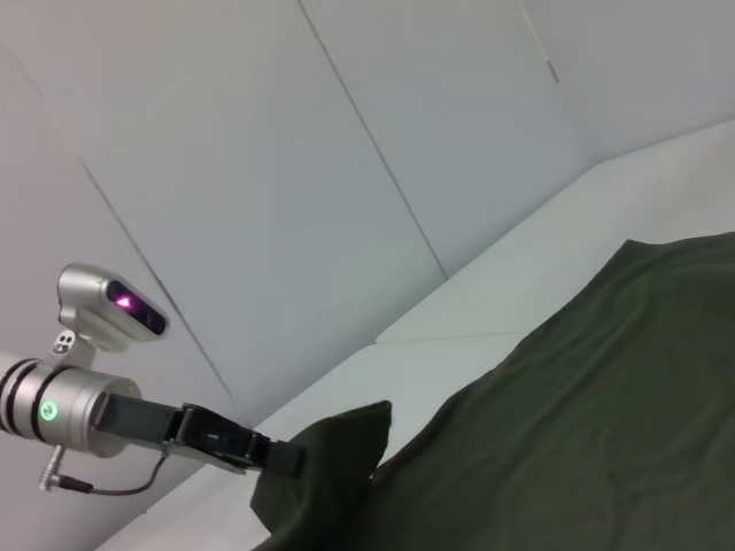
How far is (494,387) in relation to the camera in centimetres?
62.9

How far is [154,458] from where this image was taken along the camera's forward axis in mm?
945

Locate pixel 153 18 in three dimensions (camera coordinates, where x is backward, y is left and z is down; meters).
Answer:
(-0.965, 0.302, -0.358)

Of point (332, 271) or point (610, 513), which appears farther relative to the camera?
point (332, 271)

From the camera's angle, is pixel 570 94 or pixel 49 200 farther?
pixel 570 94

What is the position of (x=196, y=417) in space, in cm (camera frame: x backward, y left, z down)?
(-48.5, 12.2, 9.6)

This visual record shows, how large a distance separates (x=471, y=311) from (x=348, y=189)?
0.308 meters

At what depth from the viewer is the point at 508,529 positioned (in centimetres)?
42.9

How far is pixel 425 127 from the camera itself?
1149 millimetres

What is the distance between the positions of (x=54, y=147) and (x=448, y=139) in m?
0.601

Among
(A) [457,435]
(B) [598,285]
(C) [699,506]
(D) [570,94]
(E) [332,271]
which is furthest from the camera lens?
(D) [570,94]

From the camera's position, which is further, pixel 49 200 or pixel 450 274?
pixel 450 274

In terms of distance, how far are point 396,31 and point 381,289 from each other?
0.419m

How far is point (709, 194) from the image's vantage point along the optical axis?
0.810 meters

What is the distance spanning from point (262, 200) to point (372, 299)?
226mm

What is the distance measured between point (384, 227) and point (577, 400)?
0.611 metres

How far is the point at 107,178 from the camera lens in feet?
3.041

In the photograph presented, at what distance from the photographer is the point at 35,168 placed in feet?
2.924

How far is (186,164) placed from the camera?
0.973 meters

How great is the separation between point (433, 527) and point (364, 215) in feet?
2.201

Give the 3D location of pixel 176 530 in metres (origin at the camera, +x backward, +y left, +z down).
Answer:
(-0.767, 0.215, 0.275)

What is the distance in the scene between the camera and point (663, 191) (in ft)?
3.028

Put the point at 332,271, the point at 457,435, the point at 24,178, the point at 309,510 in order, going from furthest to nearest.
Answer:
the point at 332,271
the point at 24,178
the point at 457,435
the point at 309,510
